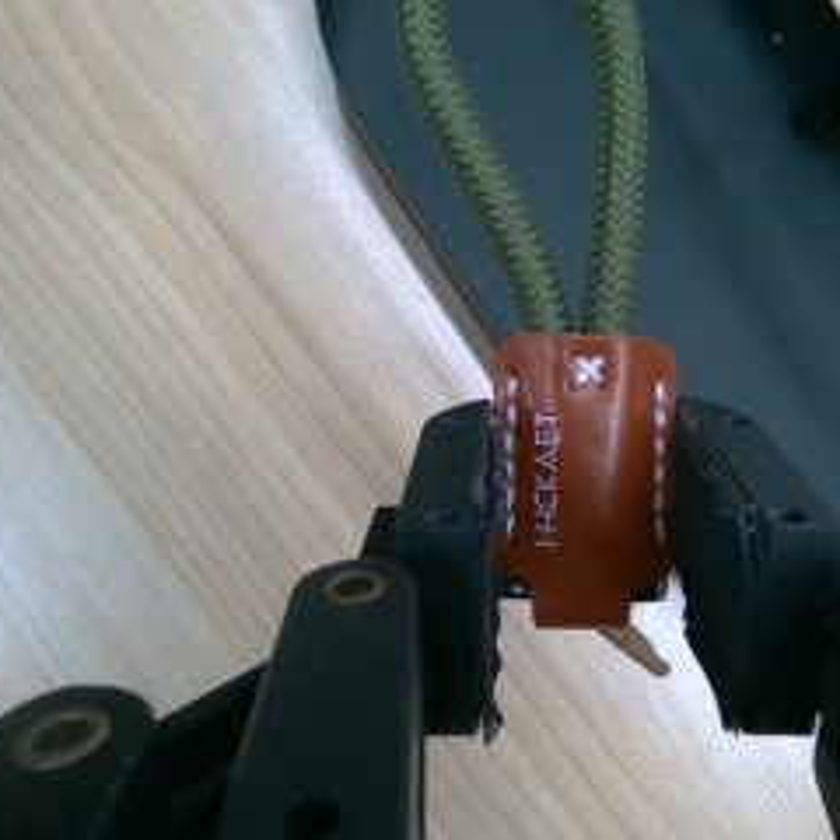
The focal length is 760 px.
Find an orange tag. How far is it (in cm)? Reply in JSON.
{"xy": [586, 386], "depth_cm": 9.4}
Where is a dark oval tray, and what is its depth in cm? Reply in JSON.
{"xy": [834, 306], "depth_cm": 27.0}
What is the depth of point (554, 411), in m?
0.094
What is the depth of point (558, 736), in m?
0.247
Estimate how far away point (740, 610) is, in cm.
7.7
